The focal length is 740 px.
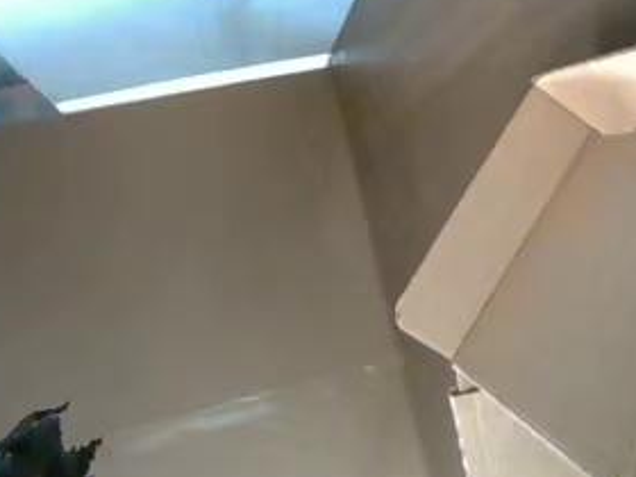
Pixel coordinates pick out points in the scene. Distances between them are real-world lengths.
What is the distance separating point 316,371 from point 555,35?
704mm

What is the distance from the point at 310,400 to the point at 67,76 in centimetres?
50.1

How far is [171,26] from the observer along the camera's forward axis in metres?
0.79

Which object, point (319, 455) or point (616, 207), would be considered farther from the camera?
point (319, 455)

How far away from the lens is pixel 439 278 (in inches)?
13.40

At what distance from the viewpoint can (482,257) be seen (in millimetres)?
340

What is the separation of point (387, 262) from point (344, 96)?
229 millimetres

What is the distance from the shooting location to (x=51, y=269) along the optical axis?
976 millimetres

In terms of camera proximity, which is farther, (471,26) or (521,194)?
(471,26)

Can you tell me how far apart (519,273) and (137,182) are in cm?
74.4

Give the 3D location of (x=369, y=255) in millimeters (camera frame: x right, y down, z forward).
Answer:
(73, 23, 1018)

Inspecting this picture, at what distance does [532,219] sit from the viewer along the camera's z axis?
0.34 m

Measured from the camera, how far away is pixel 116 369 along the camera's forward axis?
3.211ft

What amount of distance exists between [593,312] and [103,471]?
838 millimetres

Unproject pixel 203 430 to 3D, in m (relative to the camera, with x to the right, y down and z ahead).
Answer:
(-0.140, 0.242, 0.986)

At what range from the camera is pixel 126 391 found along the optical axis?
978mm

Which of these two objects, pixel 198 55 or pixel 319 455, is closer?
pixel 198 55

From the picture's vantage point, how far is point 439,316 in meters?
0.34

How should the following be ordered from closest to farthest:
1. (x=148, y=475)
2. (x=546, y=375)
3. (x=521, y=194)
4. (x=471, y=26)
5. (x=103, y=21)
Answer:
(x=546, y=375) → (x=521, y=194) → (x=471, y=26) → (x=103, y=21) → (x=148, y=475)

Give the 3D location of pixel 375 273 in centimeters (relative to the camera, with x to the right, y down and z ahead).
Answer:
(8.2, 4.8, 101.7)

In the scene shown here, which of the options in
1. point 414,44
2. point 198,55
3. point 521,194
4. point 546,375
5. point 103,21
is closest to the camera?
point 546,375

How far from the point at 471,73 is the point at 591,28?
6.77 inches

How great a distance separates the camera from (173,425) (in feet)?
3.22
